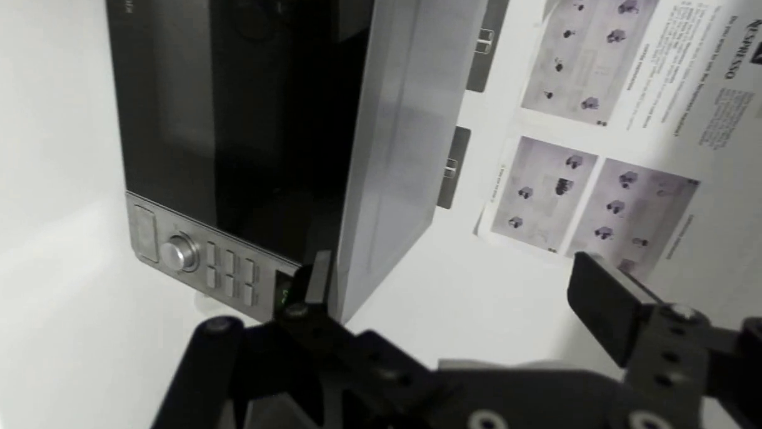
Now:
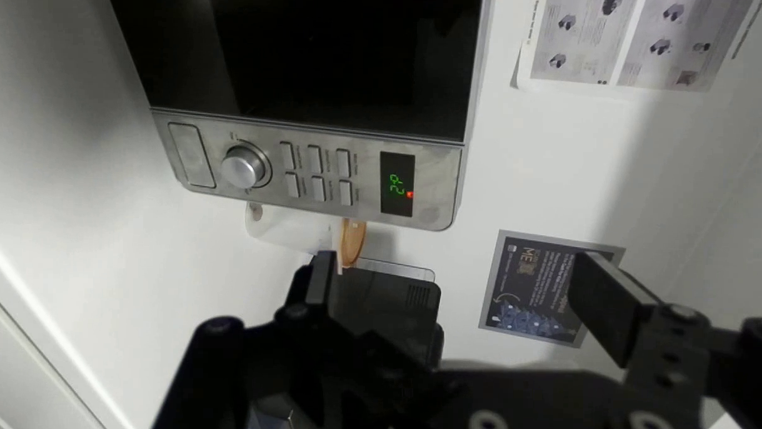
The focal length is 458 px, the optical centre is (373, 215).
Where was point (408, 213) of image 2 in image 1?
hidden
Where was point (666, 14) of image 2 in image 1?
[609, 207]
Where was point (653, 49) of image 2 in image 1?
[597, 233]
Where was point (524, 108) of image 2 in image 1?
[483, 255]
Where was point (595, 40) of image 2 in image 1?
[548, 213]
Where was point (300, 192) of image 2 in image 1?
[216, 285]
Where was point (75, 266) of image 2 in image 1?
[18, 299]
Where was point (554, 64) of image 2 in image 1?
[512, 224]
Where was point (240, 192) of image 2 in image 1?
[174, 272]
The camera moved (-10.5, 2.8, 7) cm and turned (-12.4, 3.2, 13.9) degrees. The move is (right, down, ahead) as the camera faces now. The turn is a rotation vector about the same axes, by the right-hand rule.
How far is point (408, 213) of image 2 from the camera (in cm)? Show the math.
Match in image 1: hidden, so can't triangulate
Estimated depth ≈ 33.6 cm
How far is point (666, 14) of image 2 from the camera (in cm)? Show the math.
Match in image 1: (609, 207)
Lens distortion: small
With the camera's turn undone = (609, 207) rotated by (12.4, -3.2, -13.9) degrees = (566, 53)
Shift in x = 566 - 666 = -100 px
Pixels from centre = 566 - 373 = 193 px
Depth = (focal length × move right - pixels from centre × move ahead) / shift = (458 × (-10.5) - 193 × 7) / (-100) = (-4809 - 1351) / (-100) = -6160 / (-100) = 61.6 cm
